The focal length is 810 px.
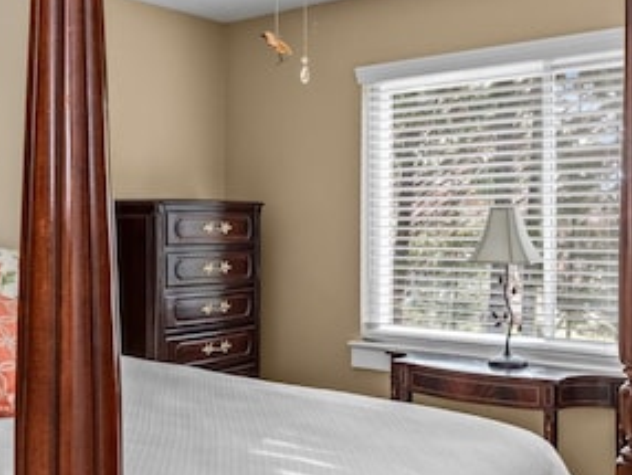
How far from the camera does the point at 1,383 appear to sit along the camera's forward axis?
211cm

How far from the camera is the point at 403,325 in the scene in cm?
364

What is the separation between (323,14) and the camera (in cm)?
386

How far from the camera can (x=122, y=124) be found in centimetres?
376

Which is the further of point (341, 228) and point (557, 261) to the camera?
point (341, 228)

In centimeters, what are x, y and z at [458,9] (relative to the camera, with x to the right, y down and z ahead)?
(61, -97, 339)

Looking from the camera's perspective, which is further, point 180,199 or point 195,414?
point 180,199

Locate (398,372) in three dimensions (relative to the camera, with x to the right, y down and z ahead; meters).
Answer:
(0.33, 0.53, 3.16)

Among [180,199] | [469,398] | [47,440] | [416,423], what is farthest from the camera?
[180,199]

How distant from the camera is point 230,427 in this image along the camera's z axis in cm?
190

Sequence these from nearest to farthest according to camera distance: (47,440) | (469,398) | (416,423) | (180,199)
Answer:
(47,440) < (416,423) < (469,398) < (180,199)

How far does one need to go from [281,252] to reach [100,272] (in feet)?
10.9

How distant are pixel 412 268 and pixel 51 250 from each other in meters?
3.00

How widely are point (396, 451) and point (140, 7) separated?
285 centimetres

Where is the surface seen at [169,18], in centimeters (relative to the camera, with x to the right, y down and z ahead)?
(-71, -107, 400)

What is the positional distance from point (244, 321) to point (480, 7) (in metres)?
1.76

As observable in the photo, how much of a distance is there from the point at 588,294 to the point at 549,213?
0.36 m

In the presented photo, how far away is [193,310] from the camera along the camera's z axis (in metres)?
3.53

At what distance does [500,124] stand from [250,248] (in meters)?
1.30

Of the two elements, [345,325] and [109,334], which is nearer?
[109,334]

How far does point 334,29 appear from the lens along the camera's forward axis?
382 centimetres

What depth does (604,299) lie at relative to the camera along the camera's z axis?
9.88ft

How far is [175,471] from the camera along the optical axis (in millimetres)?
1540
